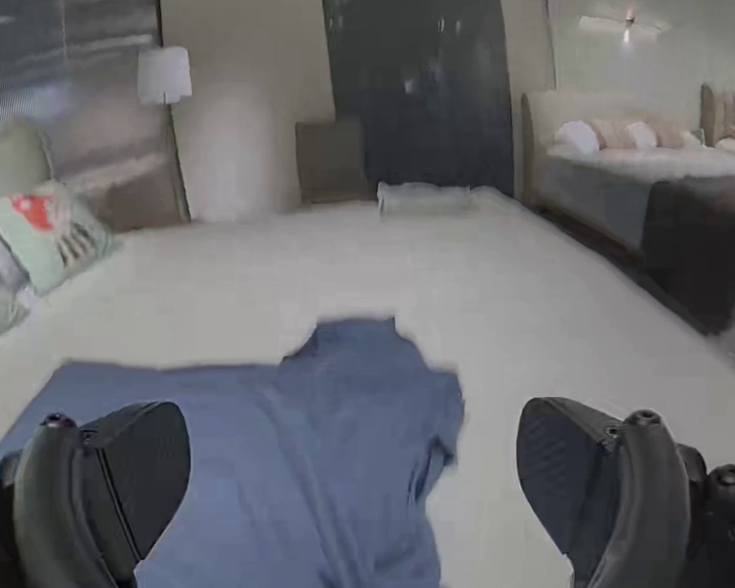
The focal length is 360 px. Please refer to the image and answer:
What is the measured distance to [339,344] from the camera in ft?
1.755

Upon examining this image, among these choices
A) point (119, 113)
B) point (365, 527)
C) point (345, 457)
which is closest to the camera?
point (365, 527)

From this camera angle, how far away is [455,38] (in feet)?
7.559

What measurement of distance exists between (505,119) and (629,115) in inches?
45.22

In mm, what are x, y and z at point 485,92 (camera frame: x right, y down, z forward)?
(971, -1591, 2516)

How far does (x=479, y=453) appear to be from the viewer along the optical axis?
35.2 centimetres

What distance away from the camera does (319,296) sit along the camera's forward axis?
702 millimetres

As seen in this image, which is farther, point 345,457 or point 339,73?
point 339,73

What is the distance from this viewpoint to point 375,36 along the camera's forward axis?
229.0 centimetres

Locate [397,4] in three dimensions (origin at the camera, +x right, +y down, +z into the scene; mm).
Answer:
(244, -2193, 2167)

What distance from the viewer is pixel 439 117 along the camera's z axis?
260.9 cm

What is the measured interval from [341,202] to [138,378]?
1.460 metres

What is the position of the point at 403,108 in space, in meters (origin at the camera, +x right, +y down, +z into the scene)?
(0.290, -1.430, 2.569)

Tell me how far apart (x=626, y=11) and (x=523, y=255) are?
342.6 cm

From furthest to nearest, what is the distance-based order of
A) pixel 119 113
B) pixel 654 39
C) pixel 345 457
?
pixel 654 39 > pixel 119 113 > pixel 345 457

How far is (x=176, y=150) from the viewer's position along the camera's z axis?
8.419 ft

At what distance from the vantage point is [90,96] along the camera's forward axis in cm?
151.3

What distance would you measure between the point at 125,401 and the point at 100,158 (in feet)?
6.522

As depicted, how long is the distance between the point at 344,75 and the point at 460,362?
103.56 inches

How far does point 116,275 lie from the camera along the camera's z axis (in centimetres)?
92.5

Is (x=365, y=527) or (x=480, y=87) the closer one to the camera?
(x=365, y=527)

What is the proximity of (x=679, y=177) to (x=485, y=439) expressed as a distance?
179.4cm
